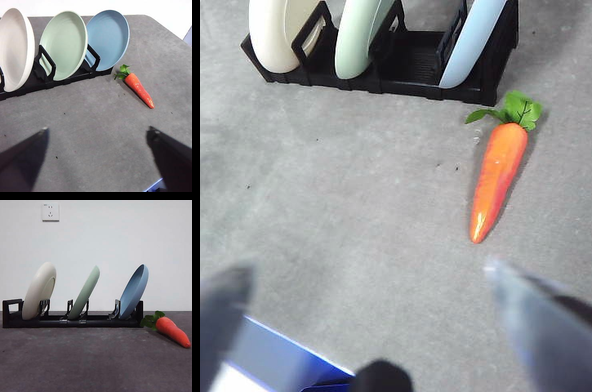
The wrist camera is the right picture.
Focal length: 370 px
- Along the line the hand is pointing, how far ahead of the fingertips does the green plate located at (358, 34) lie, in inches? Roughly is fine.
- Close to 14in.
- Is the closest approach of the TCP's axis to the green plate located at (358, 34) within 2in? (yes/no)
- No.
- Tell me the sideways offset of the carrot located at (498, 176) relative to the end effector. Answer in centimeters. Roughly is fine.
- My estimate is 13cm right.
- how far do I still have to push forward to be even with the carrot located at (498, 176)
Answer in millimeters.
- It's 256mm.
